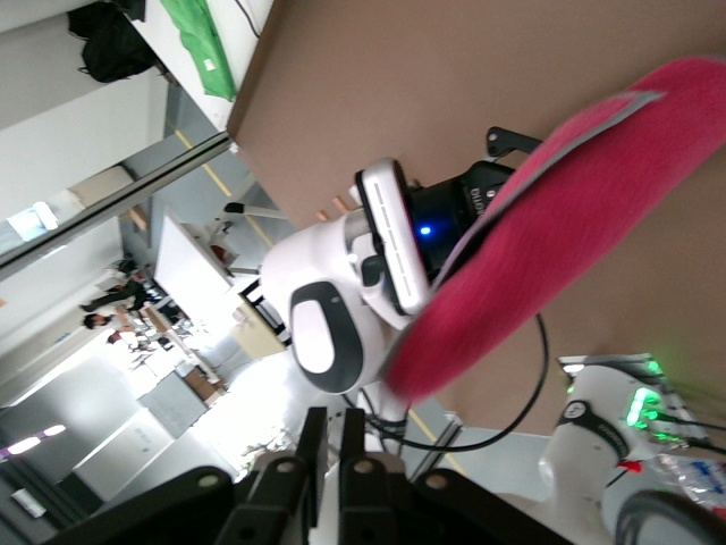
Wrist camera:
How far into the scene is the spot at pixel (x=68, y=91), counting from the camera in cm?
214.2
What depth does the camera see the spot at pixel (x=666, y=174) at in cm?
29.8
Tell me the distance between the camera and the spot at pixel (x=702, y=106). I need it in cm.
31.0
